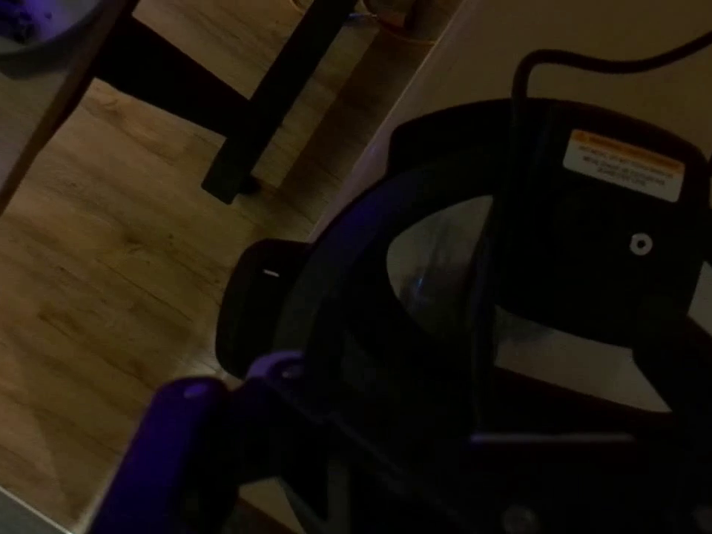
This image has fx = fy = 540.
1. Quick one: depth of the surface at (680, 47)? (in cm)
Maybe 44.6 cm.
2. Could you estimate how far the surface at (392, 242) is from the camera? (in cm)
24.9 cm or so.
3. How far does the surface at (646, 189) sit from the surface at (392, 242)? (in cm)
Around 11.1 cm, point to point.
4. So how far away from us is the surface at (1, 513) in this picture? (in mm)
It's 1460 mm away.
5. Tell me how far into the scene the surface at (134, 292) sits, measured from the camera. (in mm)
Somewhere near 1347 mm.
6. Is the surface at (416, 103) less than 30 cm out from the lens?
no
